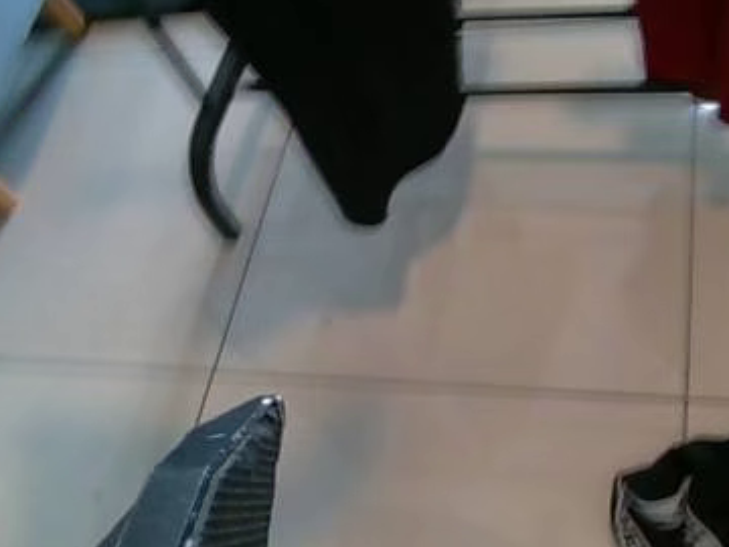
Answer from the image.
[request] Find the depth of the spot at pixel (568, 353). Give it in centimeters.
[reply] 84.5 cm
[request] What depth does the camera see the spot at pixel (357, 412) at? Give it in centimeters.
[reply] 90.1 cm
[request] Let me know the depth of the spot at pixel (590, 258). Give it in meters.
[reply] 0.890 m
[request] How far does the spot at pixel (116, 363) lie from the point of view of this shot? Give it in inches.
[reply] 41.2 in
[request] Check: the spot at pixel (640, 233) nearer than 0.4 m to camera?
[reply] nope
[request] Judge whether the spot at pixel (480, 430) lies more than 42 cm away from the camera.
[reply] yep
